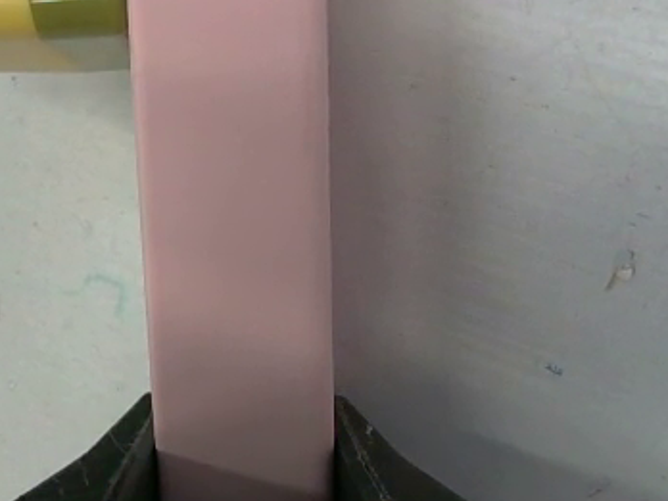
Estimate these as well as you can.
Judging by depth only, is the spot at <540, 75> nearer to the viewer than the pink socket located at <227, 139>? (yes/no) no
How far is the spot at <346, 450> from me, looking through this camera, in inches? Looking through the camera, the spot at <346, 450> is about 4.4 in away.
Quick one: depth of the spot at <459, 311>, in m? The distance between the lens and the spot at <459, 311> is 0.138 m.
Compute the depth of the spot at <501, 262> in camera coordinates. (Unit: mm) The range from the camera to the spot at <501, 262> is 135 mm.
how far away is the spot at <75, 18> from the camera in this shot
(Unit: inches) The range from the camera to the spot at <75, 18> is 4.0 in.
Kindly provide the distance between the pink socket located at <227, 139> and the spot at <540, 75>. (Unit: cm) Taking depth into account, the pink socket located at <227, 139> and the spot at <540, 75> are 5.6 cm apart.
